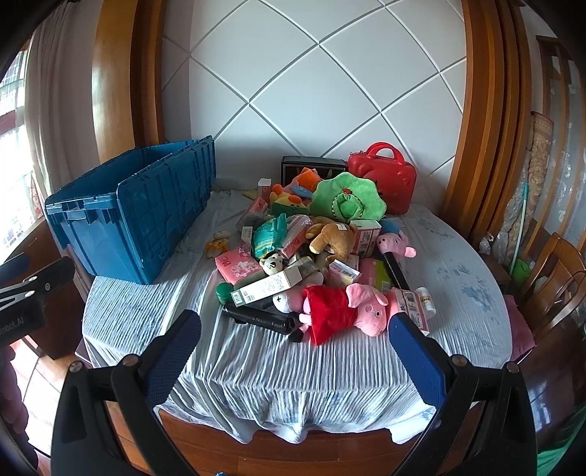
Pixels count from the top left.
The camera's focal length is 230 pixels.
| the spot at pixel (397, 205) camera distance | 891 mm. |
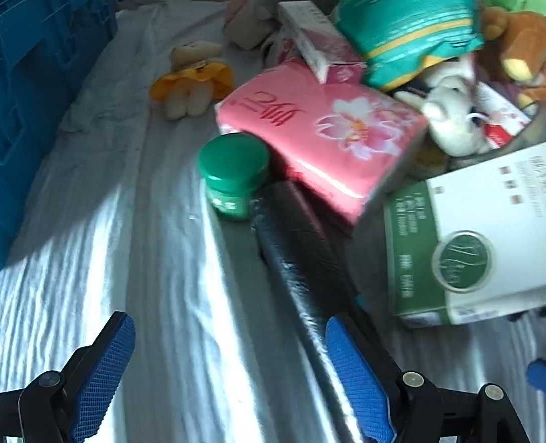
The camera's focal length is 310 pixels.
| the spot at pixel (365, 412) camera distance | 77 mm. |
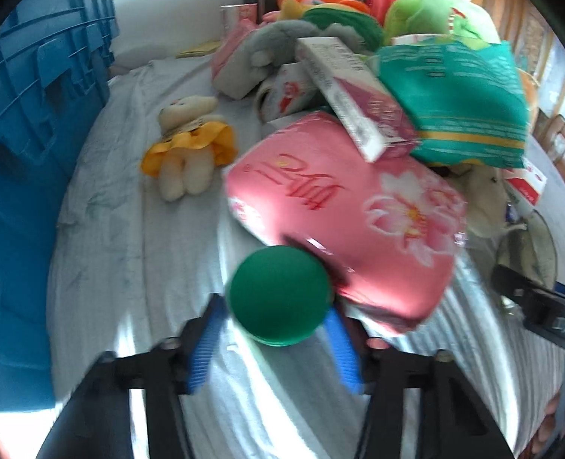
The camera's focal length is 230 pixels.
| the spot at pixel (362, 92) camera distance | 111 mm. |
